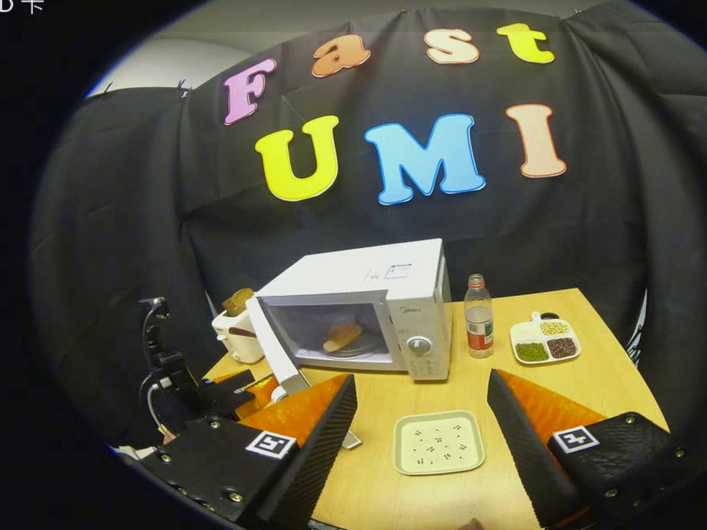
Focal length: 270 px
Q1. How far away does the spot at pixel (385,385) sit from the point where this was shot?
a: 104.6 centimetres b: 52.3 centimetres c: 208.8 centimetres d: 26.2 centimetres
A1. b

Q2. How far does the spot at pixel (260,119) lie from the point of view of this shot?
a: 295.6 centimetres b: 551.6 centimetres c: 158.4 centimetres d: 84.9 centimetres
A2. d

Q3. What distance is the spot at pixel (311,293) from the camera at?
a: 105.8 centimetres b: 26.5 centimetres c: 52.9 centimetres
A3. c

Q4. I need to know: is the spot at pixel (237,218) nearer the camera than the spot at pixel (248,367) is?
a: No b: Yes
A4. a

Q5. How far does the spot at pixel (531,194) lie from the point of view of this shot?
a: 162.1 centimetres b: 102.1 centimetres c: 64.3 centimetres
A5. c

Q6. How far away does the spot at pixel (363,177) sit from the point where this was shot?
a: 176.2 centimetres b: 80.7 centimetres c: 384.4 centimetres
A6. b

